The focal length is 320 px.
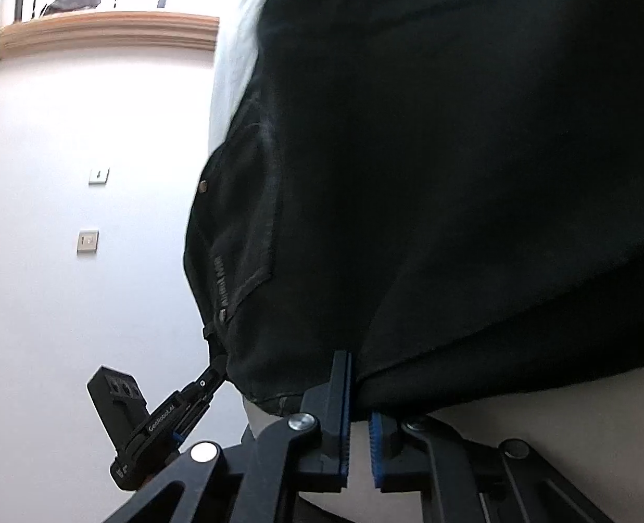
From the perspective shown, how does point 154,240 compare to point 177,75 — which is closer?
point 154,240

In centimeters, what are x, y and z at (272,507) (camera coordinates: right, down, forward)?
(-1.1, 4.7, 4.8)

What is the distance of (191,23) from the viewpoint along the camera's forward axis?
172.6 cm

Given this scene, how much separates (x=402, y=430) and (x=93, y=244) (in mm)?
1336

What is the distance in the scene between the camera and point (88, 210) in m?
1.062

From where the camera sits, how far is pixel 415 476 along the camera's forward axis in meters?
0.061

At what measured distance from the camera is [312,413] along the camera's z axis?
88 mm

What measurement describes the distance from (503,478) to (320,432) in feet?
0.163

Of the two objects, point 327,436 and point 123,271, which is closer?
point 327,436

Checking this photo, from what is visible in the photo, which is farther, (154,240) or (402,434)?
(154,240)

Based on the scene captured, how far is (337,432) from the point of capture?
0.251ft

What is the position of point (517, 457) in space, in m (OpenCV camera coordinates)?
(0.046, 0.047, 0.056)

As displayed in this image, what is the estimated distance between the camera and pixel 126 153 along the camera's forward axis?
1239 millimetres

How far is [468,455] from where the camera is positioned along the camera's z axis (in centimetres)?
6.1

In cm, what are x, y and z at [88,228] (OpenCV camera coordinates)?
(-94.3, -14.3, 104.0)

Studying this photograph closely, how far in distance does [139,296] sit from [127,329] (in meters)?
0.133

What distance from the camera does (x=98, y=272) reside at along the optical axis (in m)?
1.007

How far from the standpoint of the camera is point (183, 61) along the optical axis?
169.4cm

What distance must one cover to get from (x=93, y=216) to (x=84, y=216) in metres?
0.046

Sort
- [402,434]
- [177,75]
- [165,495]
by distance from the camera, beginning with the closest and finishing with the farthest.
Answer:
[165,495] → [402,434] → [177,75]

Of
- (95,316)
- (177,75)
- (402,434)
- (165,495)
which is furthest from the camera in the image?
(177,75)

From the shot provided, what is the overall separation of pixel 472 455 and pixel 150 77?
2.147 m

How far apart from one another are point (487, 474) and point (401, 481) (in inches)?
0.82
